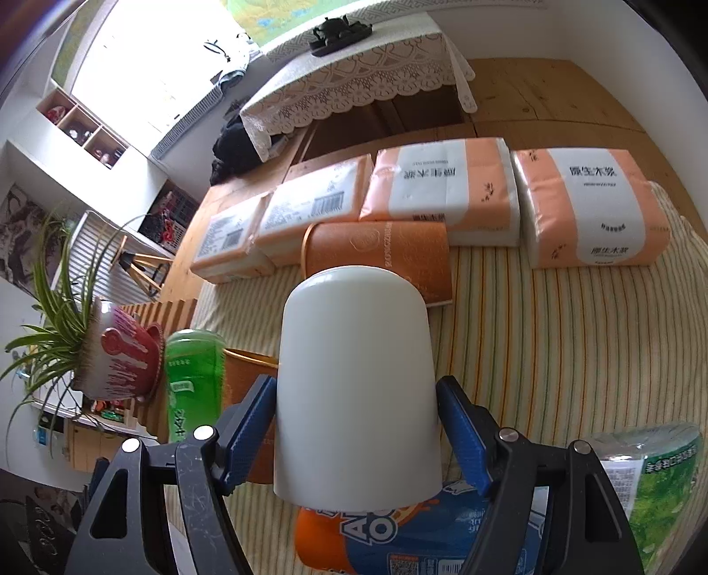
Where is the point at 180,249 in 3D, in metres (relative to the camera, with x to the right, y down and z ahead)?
(-0.918, -0.301, 1.198)

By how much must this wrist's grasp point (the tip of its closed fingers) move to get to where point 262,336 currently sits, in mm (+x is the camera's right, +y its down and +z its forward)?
(-90, -8, 119)

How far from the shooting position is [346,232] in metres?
0.16

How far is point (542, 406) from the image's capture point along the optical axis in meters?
0.13

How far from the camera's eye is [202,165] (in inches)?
69.52

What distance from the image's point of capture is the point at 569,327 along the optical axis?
138mm

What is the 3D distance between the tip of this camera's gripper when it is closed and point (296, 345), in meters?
0.04

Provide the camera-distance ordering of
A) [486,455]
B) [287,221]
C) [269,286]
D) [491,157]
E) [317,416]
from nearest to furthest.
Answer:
[486,455] < [317,416] < [491,157] < [287,221] < [269,286]

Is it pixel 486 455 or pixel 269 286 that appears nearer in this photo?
pixel 486 455

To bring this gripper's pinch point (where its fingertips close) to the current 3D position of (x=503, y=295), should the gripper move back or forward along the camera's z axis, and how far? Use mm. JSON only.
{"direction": "forward", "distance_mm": 38}

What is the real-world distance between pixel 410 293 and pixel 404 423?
52mm

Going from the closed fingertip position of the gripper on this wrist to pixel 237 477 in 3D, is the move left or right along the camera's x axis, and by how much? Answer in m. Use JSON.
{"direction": "left", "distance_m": 0.037}

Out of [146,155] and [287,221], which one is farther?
[146,155]

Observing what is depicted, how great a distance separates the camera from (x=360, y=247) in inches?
6.09

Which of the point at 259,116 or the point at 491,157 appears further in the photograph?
the point at 259,116

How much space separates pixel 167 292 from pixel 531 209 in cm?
137.0

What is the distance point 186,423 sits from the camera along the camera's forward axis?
17.5 centimetres

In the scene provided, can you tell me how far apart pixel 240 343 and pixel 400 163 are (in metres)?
0.23

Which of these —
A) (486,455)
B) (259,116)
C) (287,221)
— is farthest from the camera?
(259,116)

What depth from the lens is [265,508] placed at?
0.585 feet

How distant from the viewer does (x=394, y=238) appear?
152 mm

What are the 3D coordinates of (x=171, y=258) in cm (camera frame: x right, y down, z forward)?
(-160.4, -41.6, 196.5)

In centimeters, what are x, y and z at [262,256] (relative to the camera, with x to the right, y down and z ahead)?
(-9.0, -4.9, 25.3)

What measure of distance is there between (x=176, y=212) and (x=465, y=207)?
2.65m

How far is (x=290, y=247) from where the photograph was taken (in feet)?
0.77

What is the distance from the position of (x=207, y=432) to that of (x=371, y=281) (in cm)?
8.0

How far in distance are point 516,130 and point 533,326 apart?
77.0 centimetres
